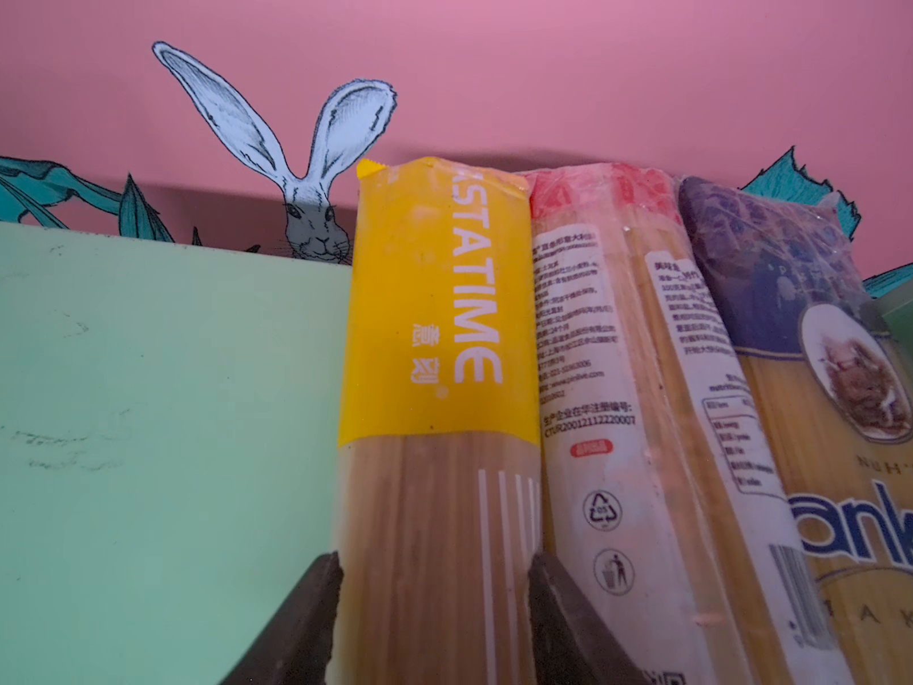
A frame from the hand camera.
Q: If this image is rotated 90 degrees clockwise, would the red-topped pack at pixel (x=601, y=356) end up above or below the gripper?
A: below
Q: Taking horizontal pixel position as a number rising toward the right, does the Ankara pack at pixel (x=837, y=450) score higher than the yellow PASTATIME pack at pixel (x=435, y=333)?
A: yes
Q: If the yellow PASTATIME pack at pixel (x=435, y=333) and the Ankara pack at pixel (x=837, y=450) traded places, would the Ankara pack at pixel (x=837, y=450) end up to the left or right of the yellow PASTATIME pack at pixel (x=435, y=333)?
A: left
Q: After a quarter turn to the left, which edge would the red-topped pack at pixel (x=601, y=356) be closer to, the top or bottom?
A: top
